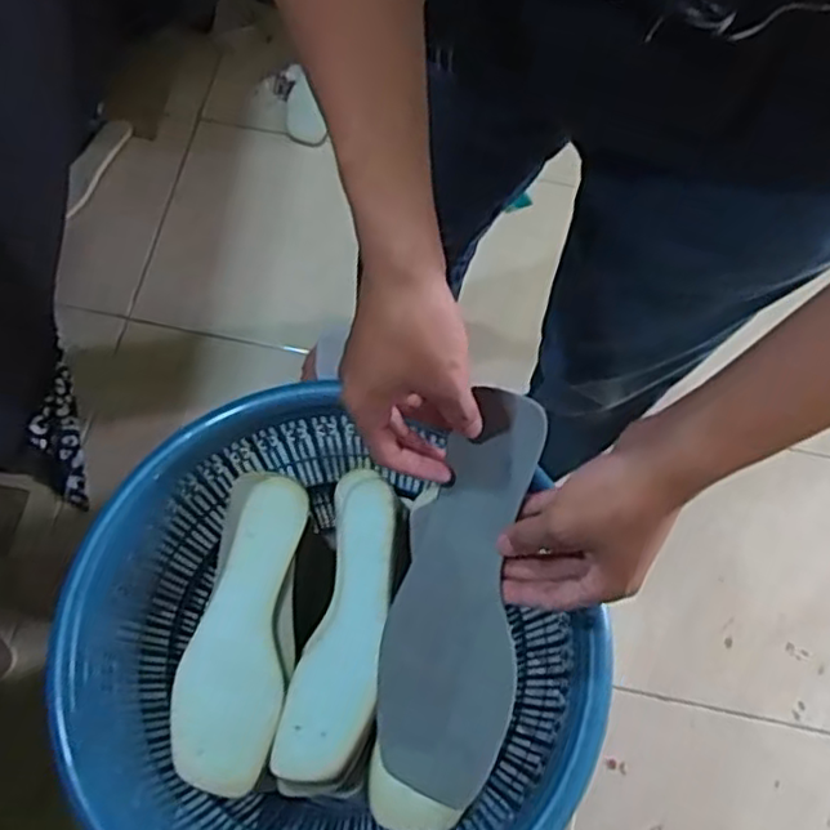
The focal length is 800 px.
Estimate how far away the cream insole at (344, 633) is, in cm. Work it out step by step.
Edges: (379, 474), (300, 795)
Real size ≈ 26.0 cm
Size in pixels = √((379 - 300)² + (795 - 474)²) = 331 px
Depth = focal length × real size / size in pixels = 800 × 26.0 / 331 = 62.8 cm
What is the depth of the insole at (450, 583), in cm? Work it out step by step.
Edges: (482, 387), (429, 829)
Real size ≈ 27.9 cm
Size in pixels = √((482 - 429)² + (829 - 387)²) = 445 px
Depth = focal length × real size / size in pixels = 800 × 27.9 / 445 = 50.2 cm
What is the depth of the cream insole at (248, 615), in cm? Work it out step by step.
Edges: (288, 478), (201, 791)
Real size ≈ 25.6 cm
Size in pixels = √((288 - 201)² + (791 - 478)²) = 325 px
Depth = focal length × real size / size in pixels = 800 × 25.6 / 325 = 63.0 cm
